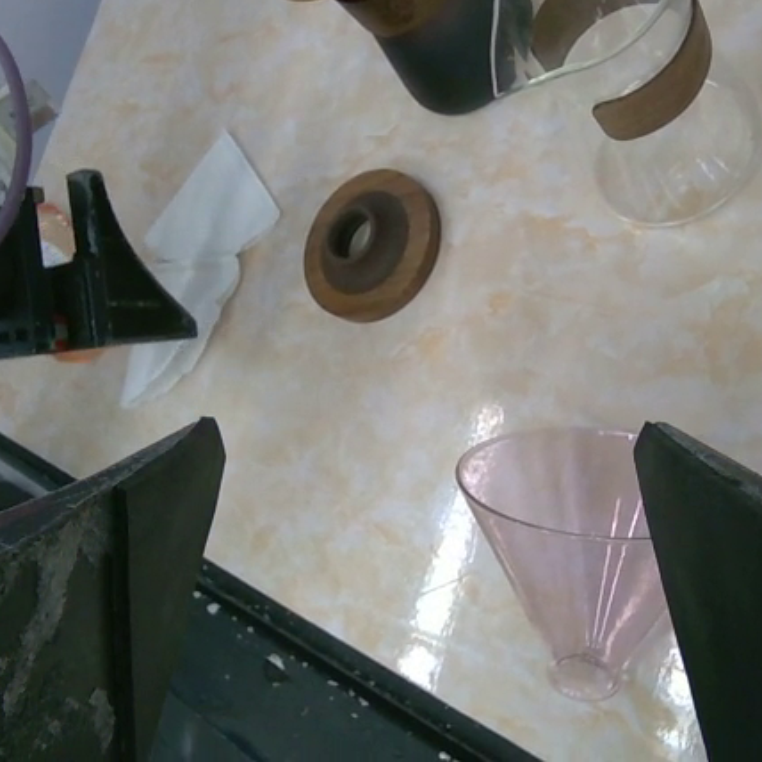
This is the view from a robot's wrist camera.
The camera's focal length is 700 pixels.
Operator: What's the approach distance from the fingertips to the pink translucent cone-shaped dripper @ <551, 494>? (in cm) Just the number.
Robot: 8.6
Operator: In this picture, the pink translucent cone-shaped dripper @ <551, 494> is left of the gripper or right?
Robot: right
